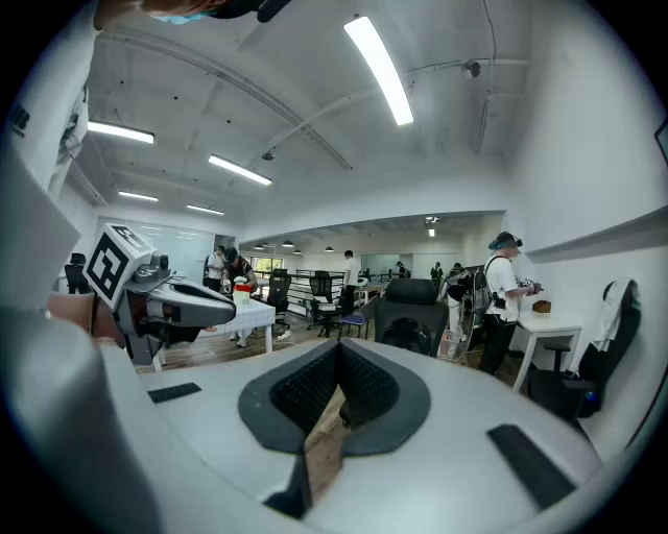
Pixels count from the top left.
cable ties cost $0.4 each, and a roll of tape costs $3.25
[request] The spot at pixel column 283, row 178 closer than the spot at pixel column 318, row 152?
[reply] No.
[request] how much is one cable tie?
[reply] $0.4
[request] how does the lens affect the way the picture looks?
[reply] it's a wide fisheye view, with curved distortion and dark corners.
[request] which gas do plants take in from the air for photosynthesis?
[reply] carbon dioxide
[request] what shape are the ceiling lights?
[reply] long thin rectangles
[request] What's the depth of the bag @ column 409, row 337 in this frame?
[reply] 2.6 ft.
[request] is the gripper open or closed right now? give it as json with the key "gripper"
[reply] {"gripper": "closed"}
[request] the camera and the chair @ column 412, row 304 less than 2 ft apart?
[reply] No.
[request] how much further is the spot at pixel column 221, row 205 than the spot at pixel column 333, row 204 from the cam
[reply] 6.0 ft.
